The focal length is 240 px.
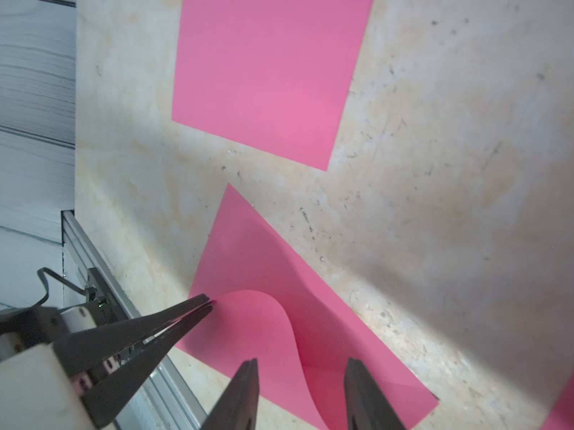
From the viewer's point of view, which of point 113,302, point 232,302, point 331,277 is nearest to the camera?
point 331,277

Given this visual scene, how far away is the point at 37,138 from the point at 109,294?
0.334 meters

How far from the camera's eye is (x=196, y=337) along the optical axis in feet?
0.644

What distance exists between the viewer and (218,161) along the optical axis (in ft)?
0.671

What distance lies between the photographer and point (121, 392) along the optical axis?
0.130 metres

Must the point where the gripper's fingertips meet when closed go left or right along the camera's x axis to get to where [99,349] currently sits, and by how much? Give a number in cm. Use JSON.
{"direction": "left", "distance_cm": 10.7}

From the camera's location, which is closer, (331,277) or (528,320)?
(528,320)

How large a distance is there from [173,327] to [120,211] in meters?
0.257

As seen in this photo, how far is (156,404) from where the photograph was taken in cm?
30.2

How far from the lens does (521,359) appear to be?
8.6cm

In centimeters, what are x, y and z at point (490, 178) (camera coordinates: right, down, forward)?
(8.2, -1.3, 9.2)

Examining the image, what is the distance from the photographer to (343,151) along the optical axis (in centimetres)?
13.2

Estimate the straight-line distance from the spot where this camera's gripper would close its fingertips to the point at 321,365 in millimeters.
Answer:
67

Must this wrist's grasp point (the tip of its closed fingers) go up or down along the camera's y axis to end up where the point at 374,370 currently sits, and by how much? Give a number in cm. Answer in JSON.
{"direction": "down", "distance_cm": 2.4}

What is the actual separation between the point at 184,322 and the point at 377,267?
0.424 ft

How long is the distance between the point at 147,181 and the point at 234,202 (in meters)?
0.153

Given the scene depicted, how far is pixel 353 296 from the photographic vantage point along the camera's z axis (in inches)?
5.20

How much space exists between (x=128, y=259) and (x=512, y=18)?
1.354 feet

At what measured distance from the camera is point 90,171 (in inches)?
16.50

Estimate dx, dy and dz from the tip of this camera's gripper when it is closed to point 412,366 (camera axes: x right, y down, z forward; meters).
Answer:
(0.056, 0.015, 0.021)

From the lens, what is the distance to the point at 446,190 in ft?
0.333

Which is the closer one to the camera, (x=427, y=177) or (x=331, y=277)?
(x=427, y=177)

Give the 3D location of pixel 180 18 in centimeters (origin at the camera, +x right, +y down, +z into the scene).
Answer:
(-9.2, -16.0, 22.7)

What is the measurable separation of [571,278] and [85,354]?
216 mm

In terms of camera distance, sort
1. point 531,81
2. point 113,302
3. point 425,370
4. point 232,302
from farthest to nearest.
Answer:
point 113,302 → point 232,302 → point 425,370 → point 531,81

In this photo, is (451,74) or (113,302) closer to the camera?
(451,74)

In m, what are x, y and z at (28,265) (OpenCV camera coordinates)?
(-0.544, 0.100, 0.544)
